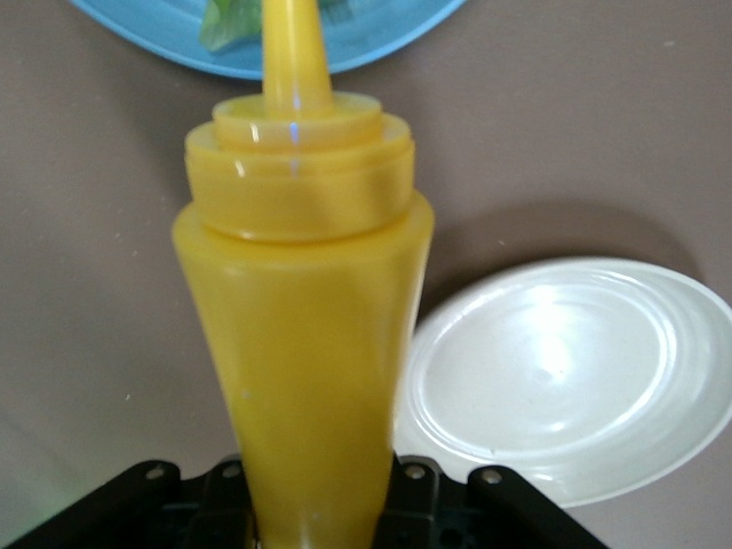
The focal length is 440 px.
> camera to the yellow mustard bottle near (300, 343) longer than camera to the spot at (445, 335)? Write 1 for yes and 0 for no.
0
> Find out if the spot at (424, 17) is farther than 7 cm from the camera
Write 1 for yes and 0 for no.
1
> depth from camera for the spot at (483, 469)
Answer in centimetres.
approx. 11.4 cm
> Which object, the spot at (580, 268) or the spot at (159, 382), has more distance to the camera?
the spot at (159, 382)
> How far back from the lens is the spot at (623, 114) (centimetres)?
approx. 19.8 cm
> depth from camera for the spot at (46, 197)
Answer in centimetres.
approx. 22.3 cm
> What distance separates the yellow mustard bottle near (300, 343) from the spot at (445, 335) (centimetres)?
approx. 17.7 cm
